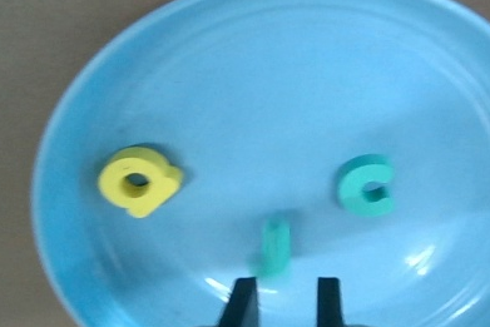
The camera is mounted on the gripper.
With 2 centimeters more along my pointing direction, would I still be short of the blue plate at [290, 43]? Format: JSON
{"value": false}
